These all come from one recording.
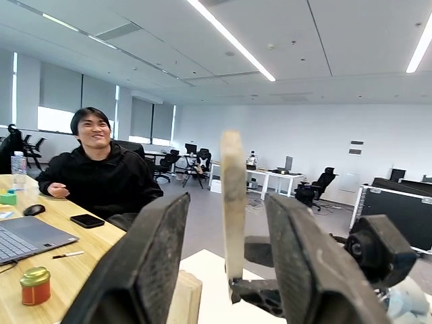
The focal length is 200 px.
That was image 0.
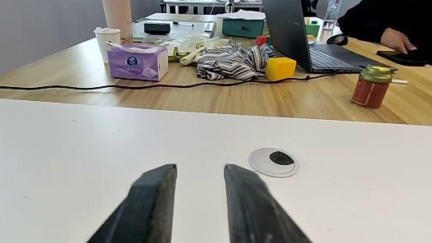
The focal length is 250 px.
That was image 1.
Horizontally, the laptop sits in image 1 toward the right.
